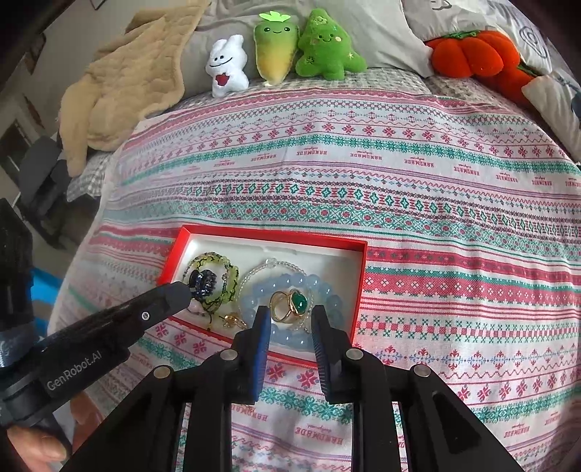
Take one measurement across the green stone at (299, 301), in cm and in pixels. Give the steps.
Actual size ≈ 1.6 cm
Opposite edges: (295, 292), (304, 312)
Apparent size = √((304 − 295)² + (312 − 292)²) = 22 px
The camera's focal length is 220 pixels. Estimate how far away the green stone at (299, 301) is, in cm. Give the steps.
Depth = focal length × actual size ÷ apparent size = 220 × 1.6 ÷ 22 = 16.0 cm
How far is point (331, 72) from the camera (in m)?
0.375
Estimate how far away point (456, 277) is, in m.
0.165
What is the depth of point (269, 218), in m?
0.241
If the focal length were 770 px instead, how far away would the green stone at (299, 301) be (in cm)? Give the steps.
Depth = focal length × actual size ÷ apparent size = 770 × 1.6 ÷ 22 = 56.0 cm
